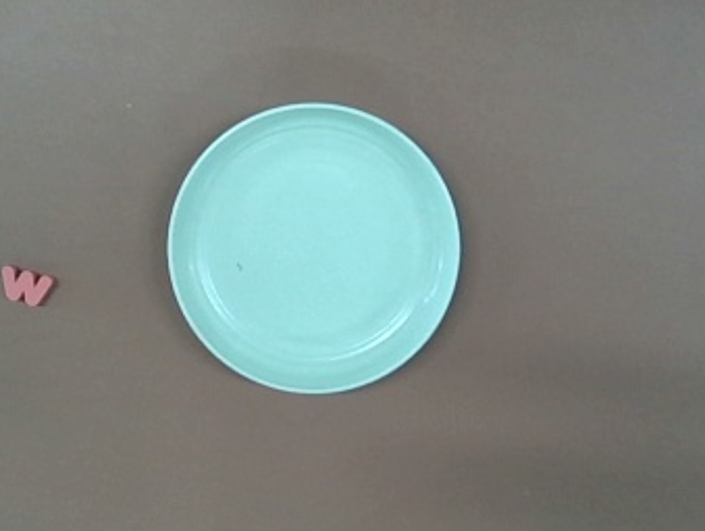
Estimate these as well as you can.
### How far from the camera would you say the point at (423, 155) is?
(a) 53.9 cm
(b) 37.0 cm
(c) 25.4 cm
a

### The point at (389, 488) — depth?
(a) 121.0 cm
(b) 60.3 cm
b

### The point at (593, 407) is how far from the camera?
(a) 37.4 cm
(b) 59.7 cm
b

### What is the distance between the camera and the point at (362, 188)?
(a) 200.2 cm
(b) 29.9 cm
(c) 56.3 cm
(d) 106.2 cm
c

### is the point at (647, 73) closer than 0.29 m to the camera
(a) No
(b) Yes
a

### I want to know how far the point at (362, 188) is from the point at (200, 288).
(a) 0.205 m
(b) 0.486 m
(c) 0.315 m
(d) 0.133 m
d

